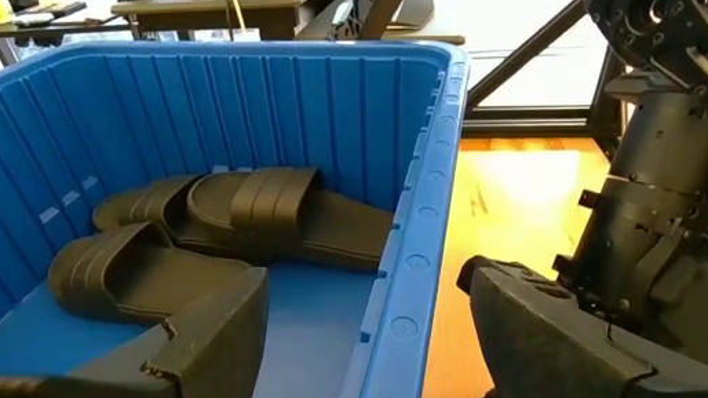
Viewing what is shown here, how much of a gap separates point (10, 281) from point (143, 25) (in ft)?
2.774

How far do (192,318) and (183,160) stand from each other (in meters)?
0.386

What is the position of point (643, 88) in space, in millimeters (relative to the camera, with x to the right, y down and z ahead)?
(154, -59, 247)

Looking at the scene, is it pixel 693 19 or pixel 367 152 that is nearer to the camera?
pixel 693 19

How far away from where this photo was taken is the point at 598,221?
258mm

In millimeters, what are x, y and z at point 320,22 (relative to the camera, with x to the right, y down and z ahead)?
(-78, -397, 1014)

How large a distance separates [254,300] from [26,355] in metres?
0.322

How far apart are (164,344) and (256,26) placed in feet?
3.277

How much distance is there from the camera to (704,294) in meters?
0.212

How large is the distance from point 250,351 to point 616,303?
21.9 centimetres

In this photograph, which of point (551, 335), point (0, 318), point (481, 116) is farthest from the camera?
point (481, 116)

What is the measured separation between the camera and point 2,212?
1.079 feet

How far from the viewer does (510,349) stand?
88 millimetres

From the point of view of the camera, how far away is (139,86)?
393mm

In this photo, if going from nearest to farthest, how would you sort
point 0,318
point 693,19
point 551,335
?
1. point 551,335
2. point 693,19
3. point 0,318

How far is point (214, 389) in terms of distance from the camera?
2.70 inches

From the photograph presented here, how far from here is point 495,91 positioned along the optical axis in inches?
27.85

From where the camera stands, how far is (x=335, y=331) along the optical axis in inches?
12.62

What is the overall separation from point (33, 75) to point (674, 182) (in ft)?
1.465

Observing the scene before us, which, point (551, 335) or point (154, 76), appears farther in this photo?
point (154, 76)

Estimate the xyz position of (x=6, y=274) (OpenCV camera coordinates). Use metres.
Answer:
(-0.277, 0.060, 0.334)

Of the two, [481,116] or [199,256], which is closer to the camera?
[199,256]

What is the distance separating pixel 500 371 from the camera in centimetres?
9.2
